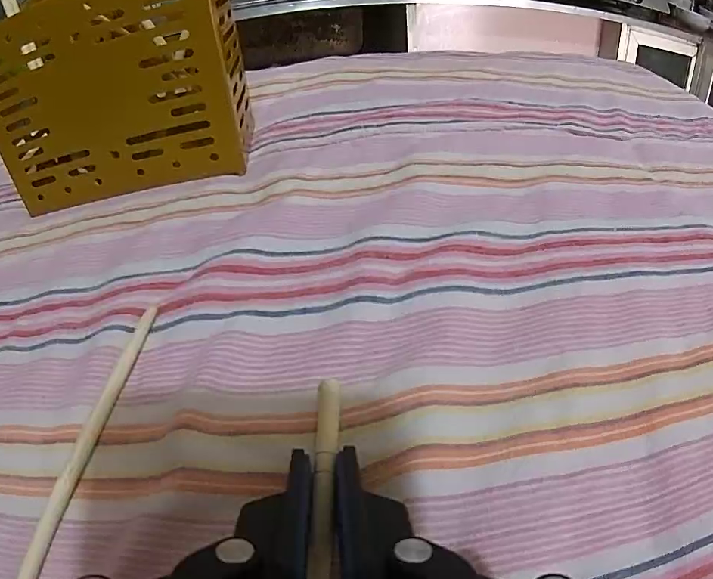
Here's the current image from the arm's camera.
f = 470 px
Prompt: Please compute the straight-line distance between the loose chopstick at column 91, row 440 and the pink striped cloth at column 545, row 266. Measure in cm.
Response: 18.0 cm

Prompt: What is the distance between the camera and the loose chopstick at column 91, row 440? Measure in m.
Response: 0.129 m

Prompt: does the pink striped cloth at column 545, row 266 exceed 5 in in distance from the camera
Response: yes

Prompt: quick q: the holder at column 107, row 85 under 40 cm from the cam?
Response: yes

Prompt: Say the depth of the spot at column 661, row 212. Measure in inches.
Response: 8.0 in

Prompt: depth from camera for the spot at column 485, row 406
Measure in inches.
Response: 5.3 in

